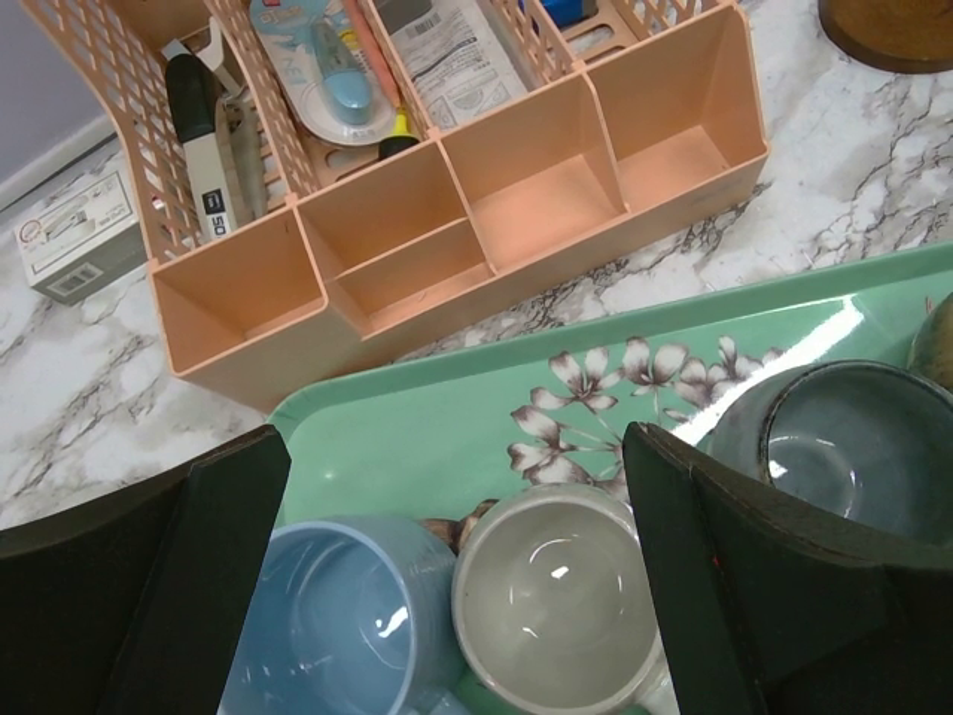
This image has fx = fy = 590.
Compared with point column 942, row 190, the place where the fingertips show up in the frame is lower.
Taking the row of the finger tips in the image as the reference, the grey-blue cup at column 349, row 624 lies below it.
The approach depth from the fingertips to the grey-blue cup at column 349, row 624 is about 1.1 centimetres.
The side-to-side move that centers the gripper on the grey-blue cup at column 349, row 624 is 6.3 centimetres to the left.
